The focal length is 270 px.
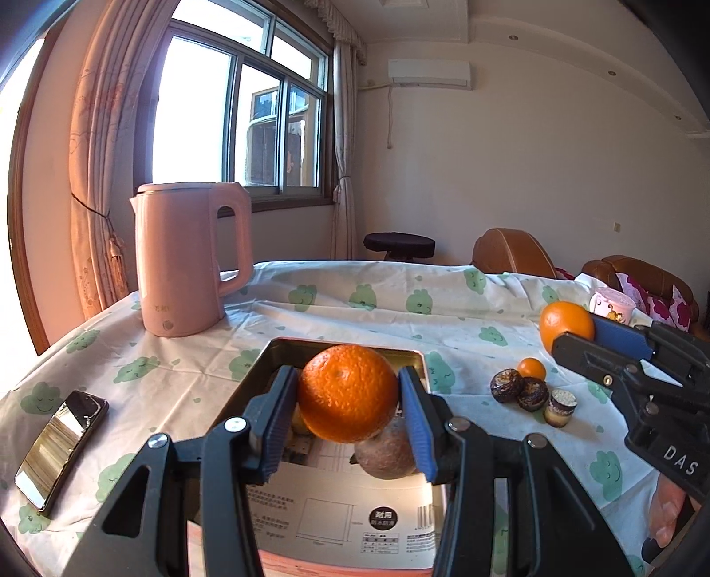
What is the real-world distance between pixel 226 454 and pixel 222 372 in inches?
9.28

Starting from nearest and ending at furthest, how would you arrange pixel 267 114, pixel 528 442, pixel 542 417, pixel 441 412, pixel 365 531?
pixel 528 442 < pixel 441 412 < pixel 365 531 < pixel 542 417 < pixel 267 114

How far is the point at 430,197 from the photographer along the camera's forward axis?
2.306m

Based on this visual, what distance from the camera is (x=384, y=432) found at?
159 millimetres

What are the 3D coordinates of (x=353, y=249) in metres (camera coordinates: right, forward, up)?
(0.063, 2.464, 0.501)

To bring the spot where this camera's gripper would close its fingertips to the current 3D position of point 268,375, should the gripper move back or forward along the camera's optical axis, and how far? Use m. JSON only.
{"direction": "forward", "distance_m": 0.127}

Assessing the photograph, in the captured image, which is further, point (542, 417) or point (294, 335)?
point (294, 335)

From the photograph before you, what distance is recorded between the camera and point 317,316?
393mm

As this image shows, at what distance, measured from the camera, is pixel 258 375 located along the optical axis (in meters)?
0.229

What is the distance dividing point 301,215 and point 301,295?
1627mm

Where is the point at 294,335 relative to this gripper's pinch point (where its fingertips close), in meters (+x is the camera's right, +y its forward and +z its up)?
(-0.071, 0.230, -0.008)

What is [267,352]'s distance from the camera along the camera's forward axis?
24.6 cm

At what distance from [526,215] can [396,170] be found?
1.312 m

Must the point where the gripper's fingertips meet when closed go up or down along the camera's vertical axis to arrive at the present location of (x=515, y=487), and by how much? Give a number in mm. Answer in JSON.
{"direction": "down", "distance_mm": 19}

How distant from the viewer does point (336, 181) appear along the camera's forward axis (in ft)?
7.409

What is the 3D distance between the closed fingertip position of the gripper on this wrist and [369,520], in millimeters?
106

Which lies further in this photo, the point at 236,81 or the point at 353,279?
the point at 236,81

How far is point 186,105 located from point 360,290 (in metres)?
1.306

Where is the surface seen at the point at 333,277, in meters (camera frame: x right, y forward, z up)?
(-0.023, 0.450, 0.044)

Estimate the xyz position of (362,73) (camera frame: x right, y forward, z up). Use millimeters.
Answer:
(154, 1999, 2311)

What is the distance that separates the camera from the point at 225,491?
49 millimetres

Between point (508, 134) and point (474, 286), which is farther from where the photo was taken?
point (508, 134)

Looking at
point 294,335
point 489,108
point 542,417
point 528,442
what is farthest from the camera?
point 489,108

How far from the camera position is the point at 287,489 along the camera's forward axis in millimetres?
154

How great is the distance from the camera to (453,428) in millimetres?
73

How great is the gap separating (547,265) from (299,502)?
150.1cm

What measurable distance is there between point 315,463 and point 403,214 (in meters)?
2.533
